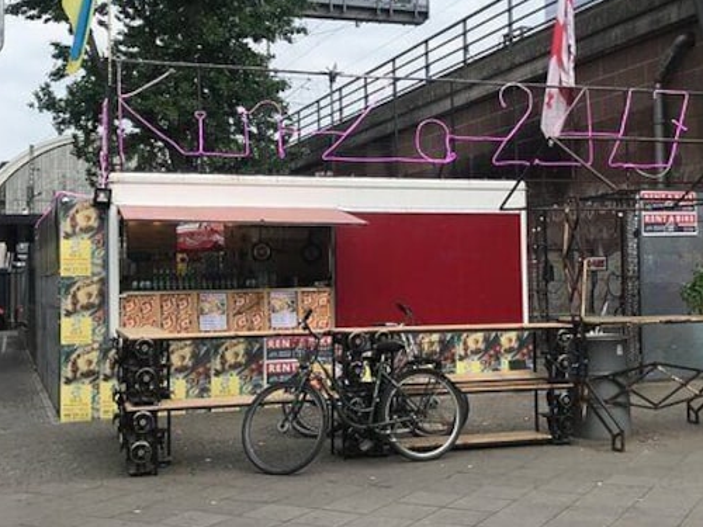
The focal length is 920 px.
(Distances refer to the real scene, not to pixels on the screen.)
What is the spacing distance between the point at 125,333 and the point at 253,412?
128cm

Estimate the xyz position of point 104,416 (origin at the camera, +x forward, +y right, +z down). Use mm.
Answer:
(10642, -2772, 1727)

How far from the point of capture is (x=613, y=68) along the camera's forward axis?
1611cm

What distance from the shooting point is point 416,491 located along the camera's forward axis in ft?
22.2

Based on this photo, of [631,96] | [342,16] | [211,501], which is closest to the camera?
[211,501]

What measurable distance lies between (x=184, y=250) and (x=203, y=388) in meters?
1.80

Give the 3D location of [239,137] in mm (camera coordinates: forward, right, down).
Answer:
(17397, -2076, -2367)

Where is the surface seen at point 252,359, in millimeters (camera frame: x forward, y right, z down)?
(11156, -1177, 1142)

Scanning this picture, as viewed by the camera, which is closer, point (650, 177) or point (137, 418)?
point (137, 418)

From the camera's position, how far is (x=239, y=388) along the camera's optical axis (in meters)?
11.1

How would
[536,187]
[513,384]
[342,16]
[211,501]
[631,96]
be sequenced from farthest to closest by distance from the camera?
[342,16] > [536,187] > [631,96] > [513,384] > [211,501]

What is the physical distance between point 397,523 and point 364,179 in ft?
21.4

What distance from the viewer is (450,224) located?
12.3m

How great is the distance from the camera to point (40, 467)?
8.12 metres

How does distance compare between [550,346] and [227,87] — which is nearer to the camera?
[550,346]

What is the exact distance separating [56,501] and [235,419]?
11.5 ft

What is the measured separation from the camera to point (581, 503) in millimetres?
6212

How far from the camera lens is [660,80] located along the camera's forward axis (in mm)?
14667

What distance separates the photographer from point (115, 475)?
7.65m

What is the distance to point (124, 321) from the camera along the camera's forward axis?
428 inches

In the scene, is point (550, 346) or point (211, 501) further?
point (550, 346)

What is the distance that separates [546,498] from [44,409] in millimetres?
7316

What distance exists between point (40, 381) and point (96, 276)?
4.98m
